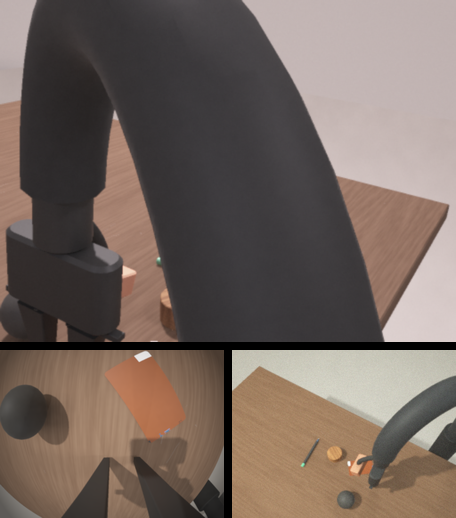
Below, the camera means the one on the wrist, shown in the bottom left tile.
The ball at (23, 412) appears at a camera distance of 50mm.
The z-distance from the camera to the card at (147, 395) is 82mm.
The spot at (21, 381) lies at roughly 82mm from the camera.
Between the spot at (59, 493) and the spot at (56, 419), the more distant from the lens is the spot at (59, 493).
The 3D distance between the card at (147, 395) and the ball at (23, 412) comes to 110mm.
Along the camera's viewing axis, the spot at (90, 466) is 111mm out.
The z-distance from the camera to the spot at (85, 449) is 104mm.
